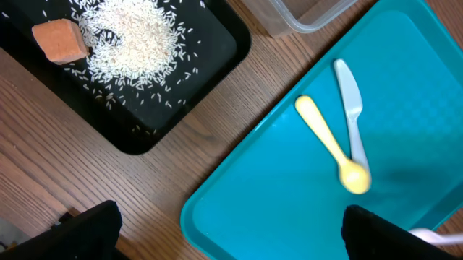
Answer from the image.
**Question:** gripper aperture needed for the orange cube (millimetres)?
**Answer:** 40

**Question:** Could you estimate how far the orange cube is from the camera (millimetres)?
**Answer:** 233

